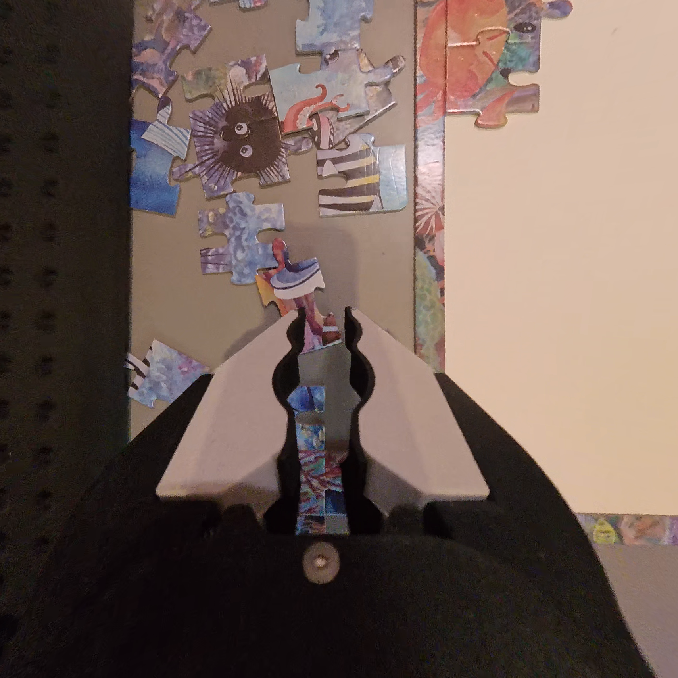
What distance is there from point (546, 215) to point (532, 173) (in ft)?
0.07

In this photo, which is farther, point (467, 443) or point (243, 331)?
point (243, 331)

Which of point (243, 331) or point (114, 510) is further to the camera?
point (243, 331)

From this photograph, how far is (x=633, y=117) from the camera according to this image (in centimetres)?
16.8

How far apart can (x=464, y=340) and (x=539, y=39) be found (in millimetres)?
158

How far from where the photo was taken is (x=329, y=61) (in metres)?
0.17

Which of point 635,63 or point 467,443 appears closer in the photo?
point 467,443

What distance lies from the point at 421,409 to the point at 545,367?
0.392ft

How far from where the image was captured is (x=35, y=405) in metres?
0.15

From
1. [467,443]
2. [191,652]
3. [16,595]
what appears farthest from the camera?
[16,595]

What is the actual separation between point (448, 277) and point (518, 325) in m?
0.04

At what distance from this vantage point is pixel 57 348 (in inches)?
5.94

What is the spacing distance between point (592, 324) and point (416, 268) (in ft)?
0.30

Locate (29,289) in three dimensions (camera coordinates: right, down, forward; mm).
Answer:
(-151, -24, 150)

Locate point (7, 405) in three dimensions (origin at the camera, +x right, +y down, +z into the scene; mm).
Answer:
(-163, 33, 150)

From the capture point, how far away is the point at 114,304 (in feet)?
0.53

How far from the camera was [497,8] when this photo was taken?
0.17 m

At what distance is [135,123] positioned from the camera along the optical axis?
0.559ft

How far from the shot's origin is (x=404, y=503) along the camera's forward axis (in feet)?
0.22

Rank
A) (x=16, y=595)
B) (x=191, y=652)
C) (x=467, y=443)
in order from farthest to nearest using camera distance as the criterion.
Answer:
(x=16, y=595) → (x=467, y=443) → (x=191, y=652)

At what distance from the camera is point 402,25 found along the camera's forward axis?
6.72 inches

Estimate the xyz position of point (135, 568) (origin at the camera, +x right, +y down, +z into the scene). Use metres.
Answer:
(-0.033, 0.037, 0.050)

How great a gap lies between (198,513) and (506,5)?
25.7 cm
